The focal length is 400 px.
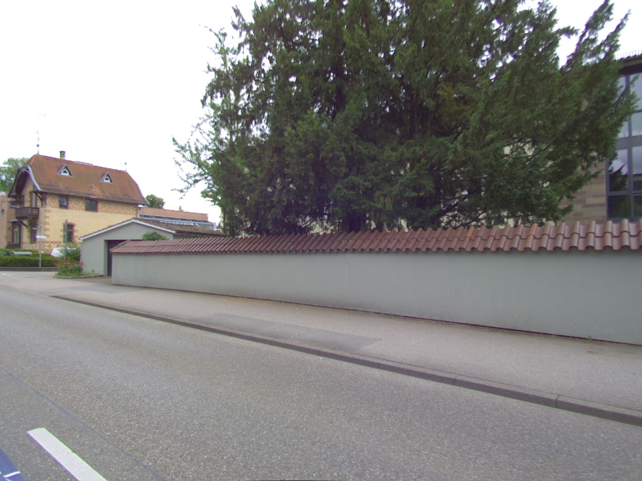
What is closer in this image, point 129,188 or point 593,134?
point 593,134

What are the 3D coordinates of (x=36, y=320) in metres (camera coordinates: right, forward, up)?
(-6.29, 8.49, -1.73)

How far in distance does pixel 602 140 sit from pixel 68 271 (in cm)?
2368

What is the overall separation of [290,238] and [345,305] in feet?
13.6

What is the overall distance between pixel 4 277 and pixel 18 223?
22749 mm

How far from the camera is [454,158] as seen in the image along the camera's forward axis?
9.62m

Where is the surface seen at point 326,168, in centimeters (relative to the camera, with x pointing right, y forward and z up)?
(14, 1010, 175)

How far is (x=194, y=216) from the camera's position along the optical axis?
7523 cm

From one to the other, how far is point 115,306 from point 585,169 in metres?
12.5

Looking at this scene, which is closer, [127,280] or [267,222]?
[267,222]

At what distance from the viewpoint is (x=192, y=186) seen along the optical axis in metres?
22.4

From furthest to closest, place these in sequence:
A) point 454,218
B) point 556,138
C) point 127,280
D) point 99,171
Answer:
1. point 99,171
2. point 127,280
3. point 454,218
4. point 556,138

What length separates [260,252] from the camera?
11056 millimetres

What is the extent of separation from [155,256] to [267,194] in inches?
237

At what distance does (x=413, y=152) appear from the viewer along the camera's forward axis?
9.54 metres

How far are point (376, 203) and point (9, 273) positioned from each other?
27.3 metres

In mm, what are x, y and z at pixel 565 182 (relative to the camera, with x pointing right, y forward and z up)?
(5195, 8844, 1189)

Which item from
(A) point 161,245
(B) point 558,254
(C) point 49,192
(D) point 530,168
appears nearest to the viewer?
(B) point 558,254

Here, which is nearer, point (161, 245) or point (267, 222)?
point (267, 222)

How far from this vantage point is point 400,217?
33.6 ft

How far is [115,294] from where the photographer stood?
1341 centimetres

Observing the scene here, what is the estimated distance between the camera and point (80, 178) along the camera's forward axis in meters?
44.3

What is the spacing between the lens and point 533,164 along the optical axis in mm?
8770
